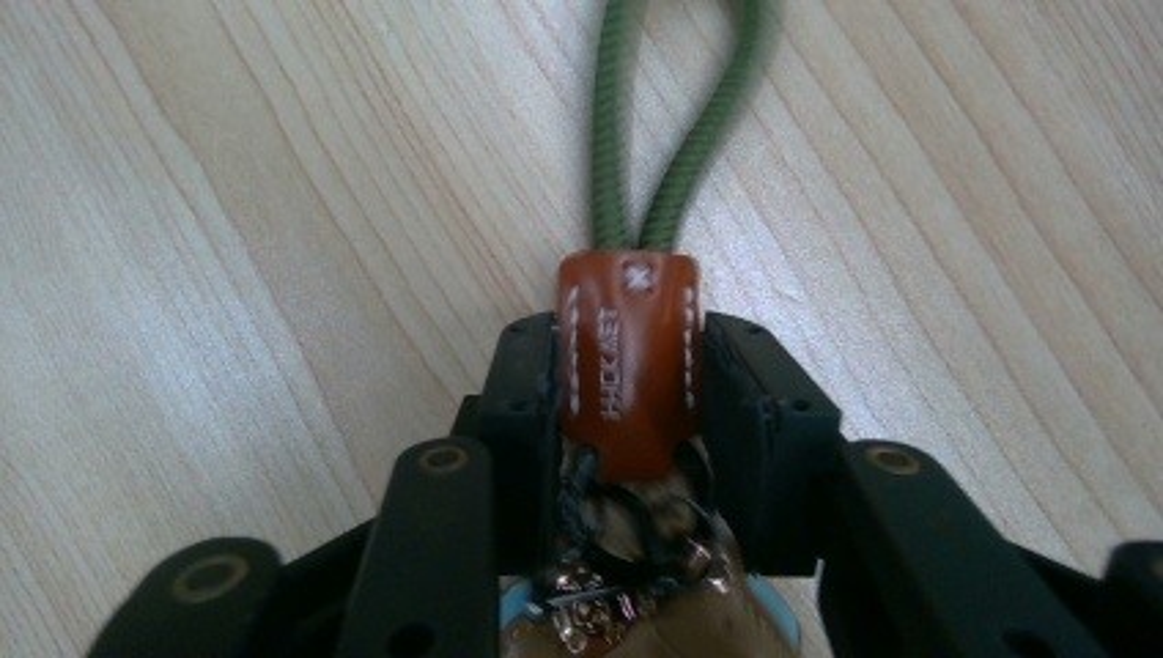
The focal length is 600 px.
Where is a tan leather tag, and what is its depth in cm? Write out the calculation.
Position in the image: (626, 291)
Endpoints: (627, 250), (633, 480)
Span in the image = √((633 - 627)² + (480 - 250)²) = 230 px
Actual span ≈ 3.3 cm
Distance = focal length × actual span / span in the image = 600 × 3.3 / 230 = 8.6 cm
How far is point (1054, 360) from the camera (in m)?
0.111
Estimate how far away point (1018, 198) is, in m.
0.112
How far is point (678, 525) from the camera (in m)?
0.085
